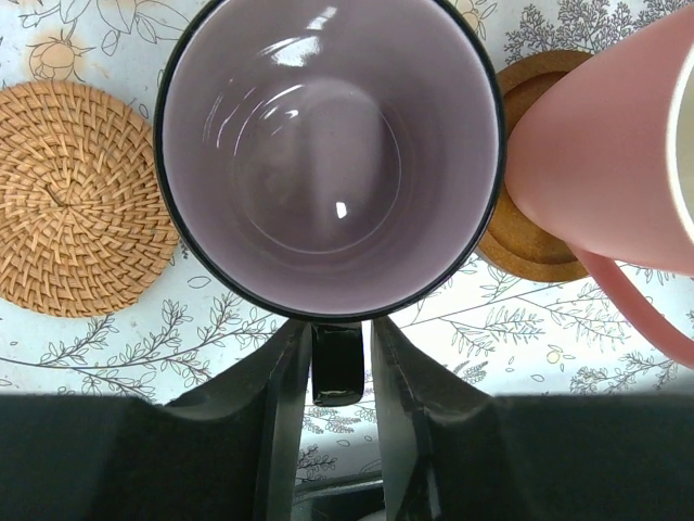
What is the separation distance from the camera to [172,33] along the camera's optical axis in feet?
0.586

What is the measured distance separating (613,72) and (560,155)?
2.9 centimetres

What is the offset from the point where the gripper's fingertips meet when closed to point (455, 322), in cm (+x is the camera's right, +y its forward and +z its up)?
(5.9, 6.8, -1.1)

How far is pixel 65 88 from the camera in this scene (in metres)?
0.170

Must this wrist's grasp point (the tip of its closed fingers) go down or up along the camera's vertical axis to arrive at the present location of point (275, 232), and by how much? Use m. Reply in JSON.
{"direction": "up", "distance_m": 0.031}

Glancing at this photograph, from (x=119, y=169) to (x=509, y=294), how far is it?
0.194 m

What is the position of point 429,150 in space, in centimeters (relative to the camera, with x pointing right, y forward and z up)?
(2.6, 13.5, 3.7)

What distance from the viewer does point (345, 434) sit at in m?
0.219

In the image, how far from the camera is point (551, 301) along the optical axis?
22.3cm

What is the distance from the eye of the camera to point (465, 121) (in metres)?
0.114

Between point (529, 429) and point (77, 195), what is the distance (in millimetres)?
200

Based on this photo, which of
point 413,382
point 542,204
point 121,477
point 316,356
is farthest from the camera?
point 542,204

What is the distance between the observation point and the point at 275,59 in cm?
12.4

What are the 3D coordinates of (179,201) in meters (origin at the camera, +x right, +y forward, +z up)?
(-0.041, 0.101, 0.016)

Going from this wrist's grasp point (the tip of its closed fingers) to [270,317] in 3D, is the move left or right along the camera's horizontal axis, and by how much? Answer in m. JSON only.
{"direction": "left", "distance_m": 0.034}

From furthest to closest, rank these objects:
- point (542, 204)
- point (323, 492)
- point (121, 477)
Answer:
point (323, 492) > point (542, 204) > point (121, 477)

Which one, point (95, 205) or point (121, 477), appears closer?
point (121, 477)

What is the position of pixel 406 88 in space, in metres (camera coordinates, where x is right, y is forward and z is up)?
(0.018, 0.132, 0.056)

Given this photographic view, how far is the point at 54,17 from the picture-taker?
0.172 metres

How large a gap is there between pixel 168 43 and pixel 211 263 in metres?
0.128

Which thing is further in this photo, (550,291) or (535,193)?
(550,291)

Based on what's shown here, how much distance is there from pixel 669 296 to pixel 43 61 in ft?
1.078

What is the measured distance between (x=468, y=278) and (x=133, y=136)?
0.551 ft

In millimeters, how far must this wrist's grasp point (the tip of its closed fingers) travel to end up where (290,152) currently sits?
65

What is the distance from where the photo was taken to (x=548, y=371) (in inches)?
9.04

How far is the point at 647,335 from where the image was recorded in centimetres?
16.0
